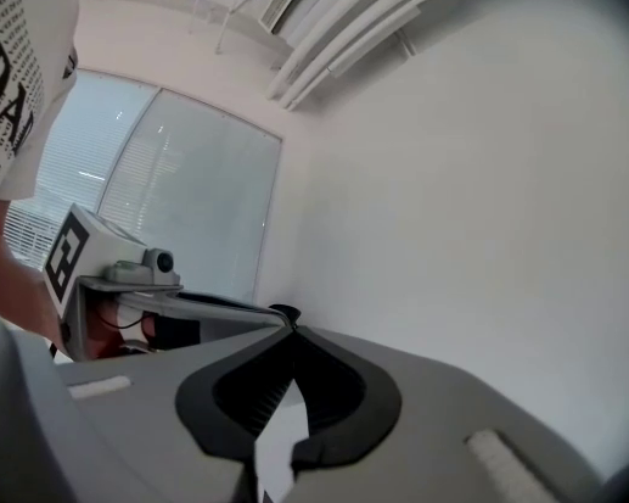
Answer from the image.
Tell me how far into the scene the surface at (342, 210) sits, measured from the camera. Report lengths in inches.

roughly 51 inches

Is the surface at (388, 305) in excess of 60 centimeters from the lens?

yes

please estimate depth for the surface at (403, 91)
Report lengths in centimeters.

roughly 96 centimeters

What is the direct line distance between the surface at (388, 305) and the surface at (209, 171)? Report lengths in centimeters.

roughly 146 centimeters

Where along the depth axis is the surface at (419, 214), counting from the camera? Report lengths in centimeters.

roughly 84 centimeters

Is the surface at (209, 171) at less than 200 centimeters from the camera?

yes

